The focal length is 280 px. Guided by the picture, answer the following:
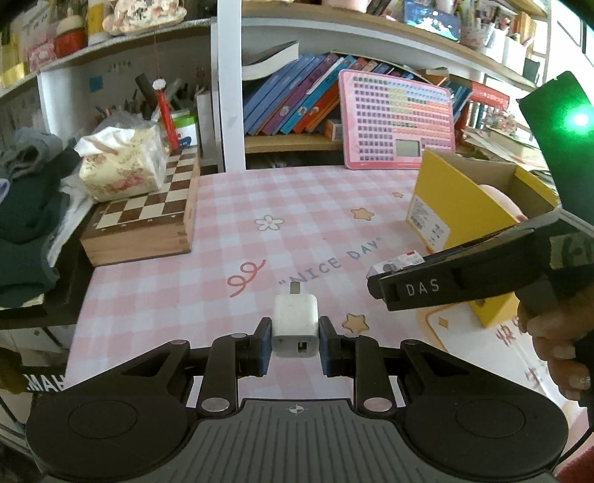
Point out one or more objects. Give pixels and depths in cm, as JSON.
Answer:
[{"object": "pink cloth", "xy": [229, 208], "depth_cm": 40.7}, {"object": "white plug", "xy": [296, 327], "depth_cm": 13.1}, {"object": "chessboard", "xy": [148, 219], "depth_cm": 29.6}]

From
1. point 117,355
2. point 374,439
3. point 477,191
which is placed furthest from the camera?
point 477,191

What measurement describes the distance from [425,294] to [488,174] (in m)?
0.390

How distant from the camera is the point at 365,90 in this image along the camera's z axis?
1.617 feet

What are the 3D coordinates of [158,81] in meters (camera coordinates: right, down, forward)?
(-0.248, -0.311, 0.375)

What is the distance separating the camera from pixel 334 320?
10.35 inches

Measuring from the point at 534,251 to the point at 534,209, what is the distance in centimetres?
43.1

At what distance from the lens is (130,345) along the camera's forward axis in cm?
22.3

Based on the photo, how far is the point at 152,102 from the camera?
0.477m

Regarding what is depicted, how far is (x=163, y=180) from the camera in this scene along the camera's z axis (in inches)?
14.40

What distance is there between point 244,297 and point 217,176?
303mm

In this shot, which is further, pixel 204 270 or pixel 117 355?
pixel 204 270

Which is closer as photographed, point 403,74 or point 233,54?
point 233,54

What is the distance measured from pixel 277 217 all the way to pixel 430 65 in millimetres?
754

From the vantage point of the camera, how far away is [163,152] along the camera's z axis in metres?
0.371

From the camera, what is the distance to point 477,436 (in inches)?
1.65

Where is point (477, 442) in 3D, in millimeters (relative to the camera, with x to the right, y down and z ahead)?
(39, 40, 40)

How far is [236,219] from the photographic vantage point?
0.385 metres
